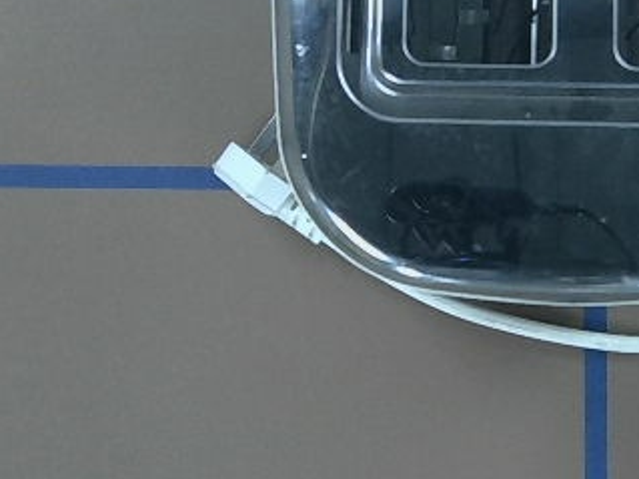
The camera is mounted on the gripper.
Along the camera's viewing axis, the spot at (41, 15) is 431 mm out.
The depth at the spot at (515, 97) is 226 mm.
The distance from the camera to the spot at (349, 65) is 231 mm.
For the spot at (57, 173) versus the spot at (561, 55), the deeper object is the spot at (57, 173).
The spot at (579, 203) lies at roughly 223 mm from the camera.
